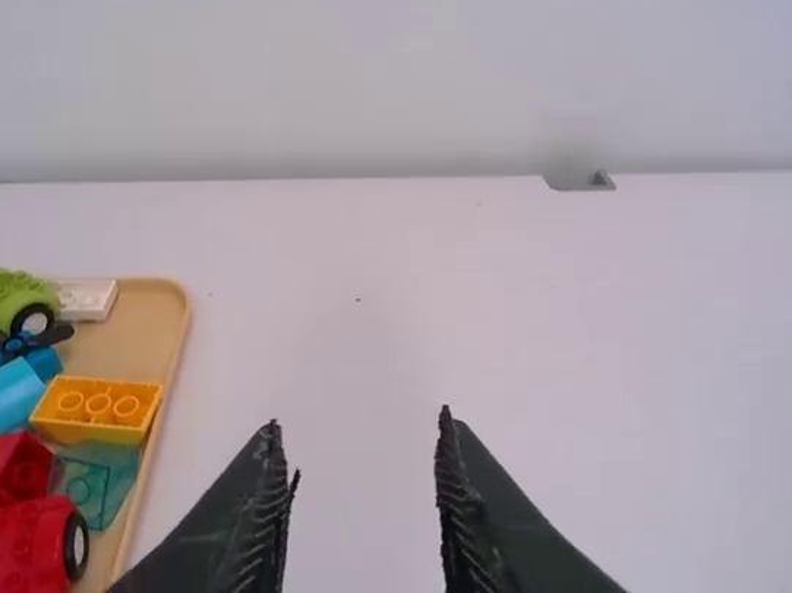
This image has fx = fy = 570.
Suppose someone pokes the tray at (136, 344) so it slides right in the picture; does it go toward the centre or away from the centre of the frame? Return JSON.
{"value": "toward the centre"}
Is the gripper's horizontal pixel coordinate larger or smaller than the yellow block at (78, 409)'s, when x is measured from the left edge of the camera image? Return JSON.
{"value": "larger"}
